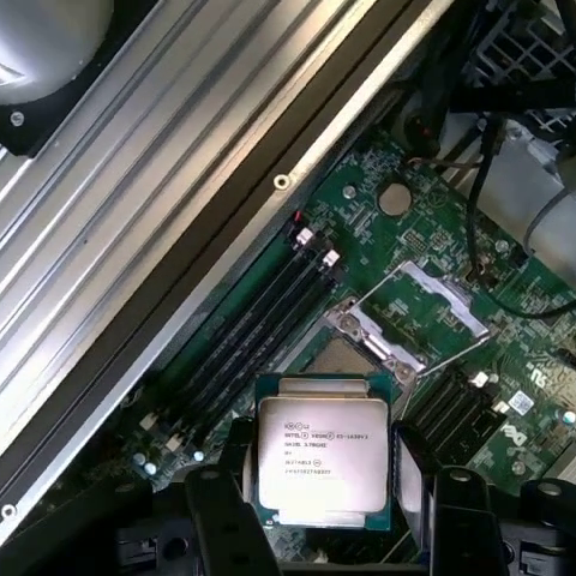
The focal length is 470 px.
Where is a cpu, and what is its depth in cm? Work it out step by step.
Position in the image: (323, 450)
Edges: (322, 375), (322, 526)
Apparent size = 526 - 375 = 151 px
Actual size ≈ 4.4 cm
Depth = focal length · actual size / apparent size = 470 · 4.4 / 151 = 13.7 cm
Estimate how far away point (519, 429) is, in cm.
29.7
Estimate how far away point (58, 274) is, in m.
0.33
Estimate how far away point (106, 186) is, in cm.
32.5
